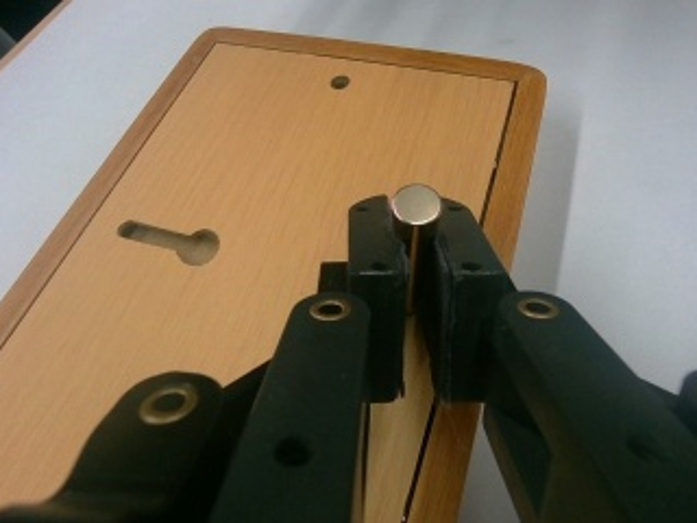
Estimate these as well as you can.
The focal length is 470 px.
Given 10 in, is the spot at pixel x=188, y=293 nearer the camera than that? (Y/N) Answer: Y
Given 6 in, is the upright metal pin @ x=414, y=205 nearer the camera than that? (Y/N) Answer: Y
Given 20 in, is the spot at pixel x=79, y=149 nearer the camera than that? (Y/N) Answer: Y
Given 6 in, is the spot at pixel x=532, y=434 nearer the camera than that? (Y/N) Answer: Y
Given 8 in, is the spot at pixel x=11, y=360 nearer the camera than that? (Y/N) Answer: Y
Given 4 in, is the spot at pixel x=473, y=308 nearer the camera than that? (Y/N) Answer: Y
